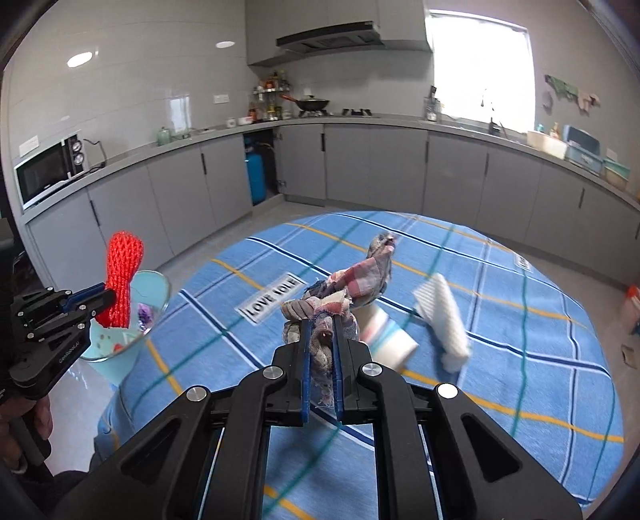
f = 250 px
1. What is the distance between the camera and the spot at <488, 344>? (in m) Digits only.
0.222
2. What's the spatial distance between the spot at <492, 246> and the spot at <221, 135>? (in m) Digits only.
1.716
3. From where this photo was taken, how far away is the spot at <221, 135>? (in m) Digits only.
1.477
4. Next, the distance between the spot at <340, 398> and the spot at <421, 277>. (in m) Digits only.
0.301
5. Tell me the distance from the viewpoint to the spot at <340, 398>. (in m) Digits only.
0.070
6. The spot at <483, 395> from the spot at <419, 401>, distance? (in m) Digits only.
0.185
7. For this image, determine the depth of the spot at <492, 246>. (in m) Digits only.
0.376
